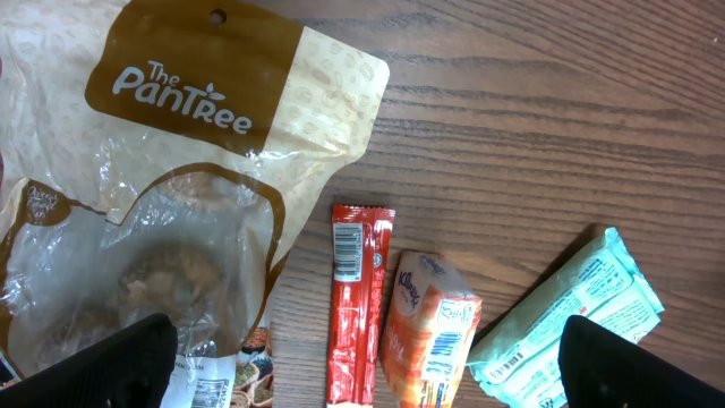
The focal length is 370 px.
3D distance between point (630, 122) and point (427, 22) ... 14.7 cm
further back: point (630, 122) or point (56, 184) ... point (630, 122)
camera-to-point (427, 22) distance ... 18.5 cm
d(point (583, 48), point (453, 197)) ... 11.3 cm
depth at point (453, 197) ... 21.4 cm
